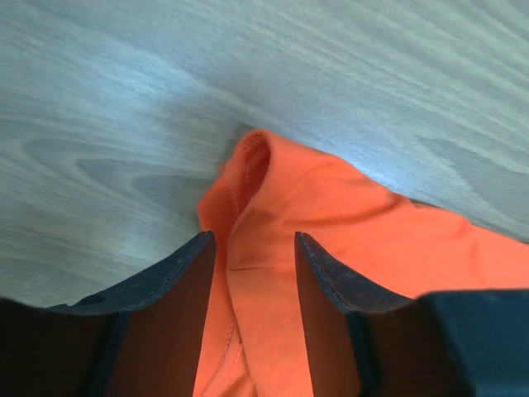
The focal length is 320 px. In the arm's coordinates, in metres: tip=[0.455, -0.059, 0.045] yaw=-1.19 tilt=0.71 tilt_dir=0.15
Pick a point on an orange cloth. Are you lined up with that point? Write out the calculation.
Orange cloth: pixel (279, 188)
Spot straight below the gripper: (248, 226)
Gap right in the picture ≈ 0.016 m
Gap up in the picture ≈ 0.019 m
Picture right, in the arm's axes = (cos(yaw), sin(yaw)) = (cos(-1.19), sin(-1.19)) = (0.372, -0.928)
Picture up, in the arm's axes = (-sin(yaw), cos(yaw)) = (0.928, 0.372)
Move = gap right * picture right + gap up * picture up = 0.016 * (0.372, -0.928) + 0.019 * (0.928, 0.372) = (0.024, -0.008) m
Target = tip + move = (0.455, -0.059) + (0.024, -0.008) = (0.479, -0.067) m
Distance to move = sqrt(0.024^2 + (-0.008)^2) = 0.025 m
Lined up (within 0.02 m)? 0.025 >= 0.02, so no
